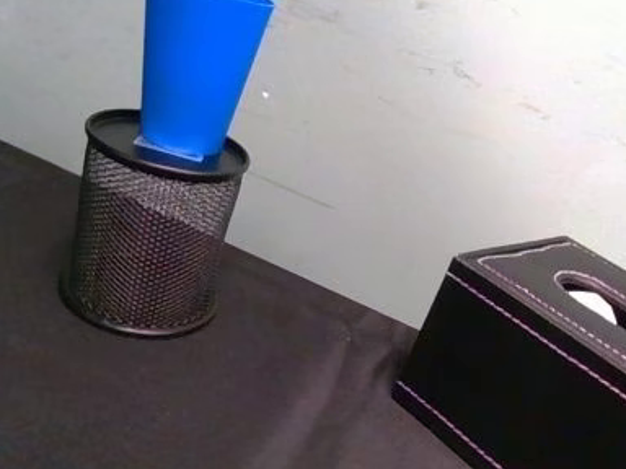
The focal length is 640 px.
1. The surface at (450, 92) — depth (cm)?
63.4 cm
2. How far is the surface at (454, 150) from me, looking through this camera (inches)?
25.6 in
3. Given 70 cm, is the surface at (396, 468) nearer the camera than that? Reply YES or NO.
YES
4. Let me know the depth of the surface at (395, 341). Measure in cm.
41.2 cm
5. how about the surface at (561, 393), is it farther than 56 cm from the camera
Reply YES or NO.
NO
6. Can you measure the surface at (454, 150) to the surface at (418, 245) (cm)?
10.9 cm
